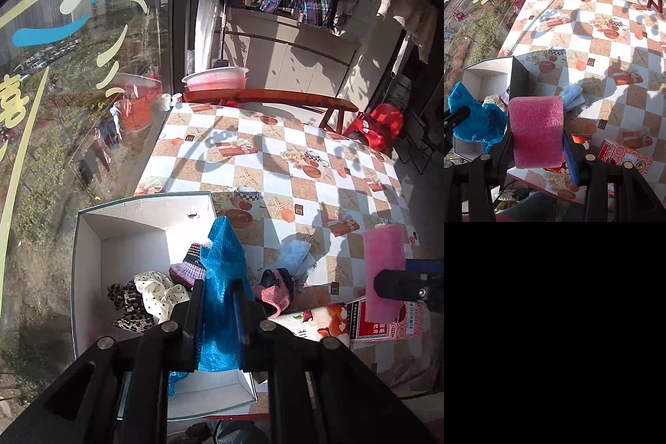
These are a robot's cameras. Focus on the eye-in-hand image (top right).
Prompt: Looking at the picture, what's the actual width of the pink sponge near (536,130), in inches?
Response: 1.8 inches.

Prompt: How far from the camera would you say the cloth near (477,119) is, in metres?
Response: 0.190 metres.

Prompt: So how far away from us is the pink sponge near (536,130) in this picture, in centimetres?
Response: 11.0 centimetres.

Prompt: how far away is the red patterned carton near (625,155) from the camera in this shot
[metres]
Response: 0.143 metres.

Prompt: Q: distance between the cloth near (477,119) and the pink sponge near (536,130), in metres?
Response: 0.124 metres.

